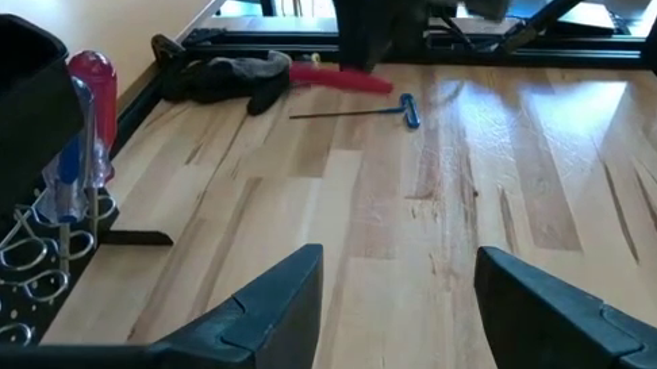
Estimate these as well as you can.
**Question:** What is the true 3D distance from the spot at pixel <104, 245> to the spot at pixel <357, 254>?
**Answer:** Approximately 10 in.

**Question:** What is the true 3D distance from the spot at pixel <126, 280> to the spot at pixel <445, 343>?
**Answer:** Approximately 12 in.

**Question:** What is the true 3D distance from the spot at pixel <334, 49> to the spot at pixel <591, 68>?
**Answer:** Approximately 16 in.

**Question:** Work out whether the spot at pixel <445, 343> or the spot at pixel <591, 68> is the more distant one.
**Answer:** I think the spot at pixel <591, 68>.

**Question:** Range to the spot at pixel <334, 49>?
**Answer:** 28 in, roughly.

**Question:** i need the depth for the spot at pixel <126, 280>
**Answer:** The depth is 17 in.

**Question:** Guess how far the spot at pixel <357, 254> is from the lens.
**Answer:** Maybe 17 in.

